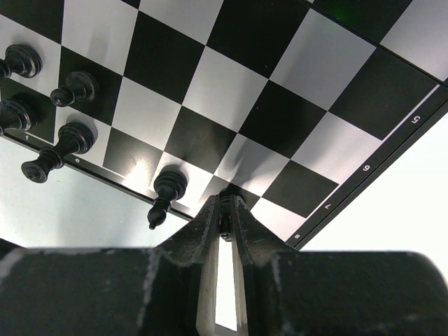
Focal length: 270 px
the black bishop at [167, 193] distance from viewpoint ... 158 millimetres
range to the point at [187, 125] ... 144 millimetres
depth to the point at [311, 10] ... 105 millimetres
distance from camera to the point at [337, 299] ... 30 millimetres
